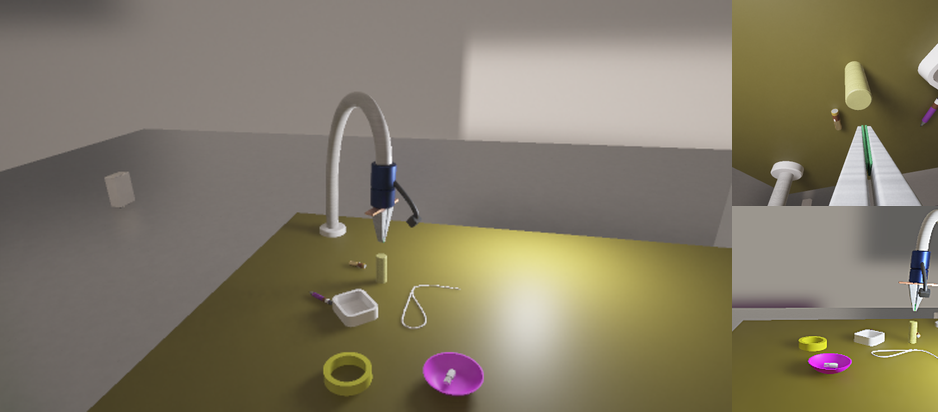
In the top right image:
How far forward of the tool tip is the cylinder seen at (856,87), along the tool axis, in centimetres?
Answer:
~5 cm.
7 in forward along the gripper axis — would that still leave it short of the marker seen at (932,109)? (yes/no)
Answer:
No.
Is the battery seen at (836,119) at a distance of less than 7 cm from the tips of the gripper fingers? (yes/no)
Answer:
No.
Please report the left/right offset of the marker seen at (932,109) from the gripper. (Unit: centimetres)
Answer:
15 cm to the right.
